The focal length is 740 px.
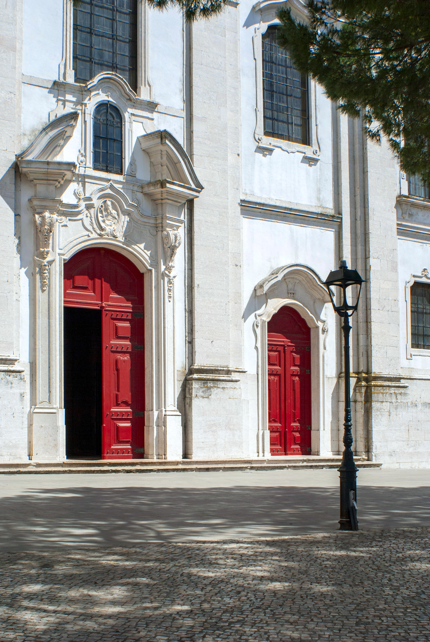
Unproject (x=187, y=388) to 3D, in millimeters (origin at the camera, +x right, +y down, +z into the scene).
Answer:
(-559, 1387, 15147)

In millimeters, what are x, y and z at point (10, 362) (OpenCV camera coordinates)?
(-3617, 738, 13026)

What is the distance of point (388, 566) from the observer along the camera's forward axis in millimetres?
6023

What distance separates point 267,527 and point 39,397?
6.83 m

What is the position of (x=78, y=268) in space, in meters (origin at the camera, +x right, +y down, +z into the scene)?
(-2.69, -1.05, 14.55)

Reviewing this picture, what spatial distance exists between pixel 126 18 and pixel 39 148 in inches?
158

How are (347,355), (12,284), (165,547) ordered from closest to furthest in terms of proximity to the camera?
(165,547) → (347,355) → (12,284)

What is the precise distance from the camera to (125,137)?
49.4 feet

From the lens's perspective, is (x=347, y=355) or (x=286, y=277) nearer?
(x=347, y=355)

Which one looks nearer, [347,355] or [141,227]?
[347,355]

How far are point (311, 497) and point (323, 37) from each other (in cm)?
618

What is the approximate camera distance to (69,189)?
46.3 ft

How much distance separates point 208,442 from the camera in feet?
49.6

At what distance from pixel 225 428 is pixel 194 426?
2.53ft

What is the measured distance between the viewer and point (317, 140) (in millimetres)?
18194

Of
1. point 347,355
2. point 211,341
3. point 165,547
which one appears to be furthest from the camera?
point 211,341

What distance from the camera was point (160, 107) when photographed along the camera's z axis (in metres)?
15.6

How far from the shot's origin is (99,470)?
13.0 metres

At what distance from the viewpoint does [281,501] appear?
9.66m

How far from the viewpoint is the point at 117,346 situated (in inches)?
587

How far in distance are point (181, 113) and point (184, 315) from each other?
442 centimetres

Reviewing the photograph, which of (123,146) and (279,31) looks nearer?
(279,31)

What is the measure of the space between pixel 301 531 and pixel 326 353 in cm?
1045
